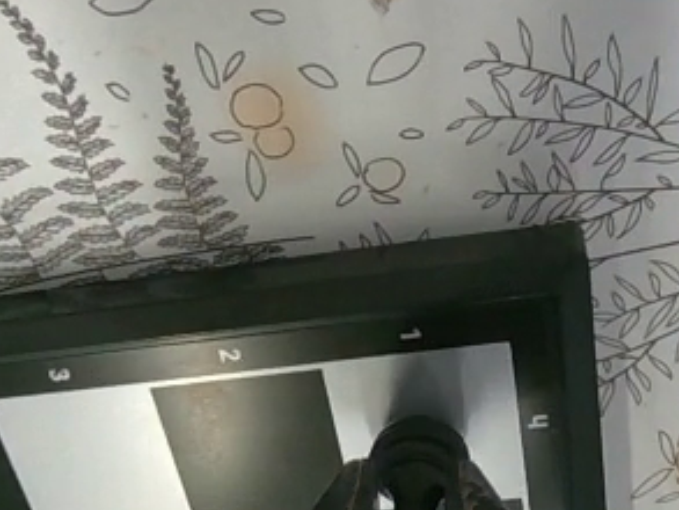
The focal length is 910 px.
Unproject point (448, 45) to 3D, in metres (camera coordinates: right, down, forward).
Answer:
(0.018, -0.034, 0.151)

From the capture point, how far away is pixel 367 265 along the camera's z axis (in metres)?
0.156

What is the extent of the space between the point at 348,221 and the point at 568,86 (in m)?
0.044

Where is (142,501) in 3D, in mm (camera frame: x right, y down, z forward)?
(-38, 47, 173)

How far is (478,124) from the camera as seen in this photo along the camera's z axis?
0.155 m

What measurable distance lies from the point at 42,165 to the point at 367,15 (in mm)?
63

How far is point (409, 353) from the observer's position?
154 millimetres

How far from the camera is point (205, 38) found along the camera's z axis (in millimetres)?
156

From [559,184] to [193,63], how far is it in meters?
0.065

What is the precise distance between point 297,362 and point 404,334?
19 mm

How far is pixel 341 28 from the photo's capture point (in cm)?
15.2

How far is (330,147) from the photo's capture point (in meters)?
0.160

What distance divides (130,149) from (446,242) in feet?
0.187

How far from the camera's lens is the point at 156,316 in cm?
15.9

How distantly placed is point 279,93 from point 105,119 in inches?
1.21

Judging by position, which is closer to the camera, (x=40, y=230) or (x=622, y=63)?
(x=622, y=63)

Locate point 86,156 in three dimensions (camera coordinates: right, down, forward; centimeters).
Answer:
(-4.4, -1.7, 16.6)

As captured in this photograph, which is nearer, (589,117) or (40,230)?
(589,117)

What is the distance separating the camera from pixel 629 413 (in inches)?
6.76

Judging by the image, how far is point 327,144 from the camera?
0.160 m
